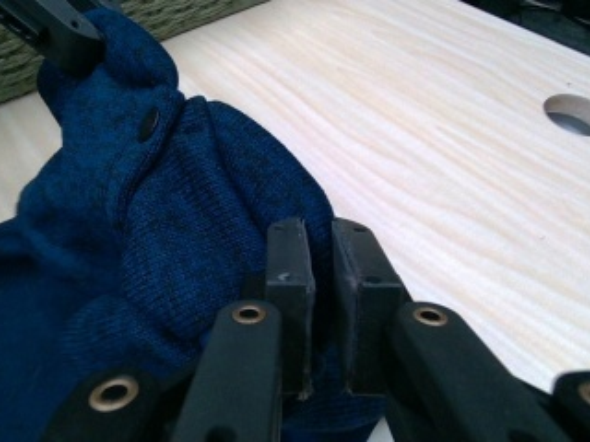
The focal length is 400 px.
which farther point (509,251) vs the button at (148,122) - point (509,251)
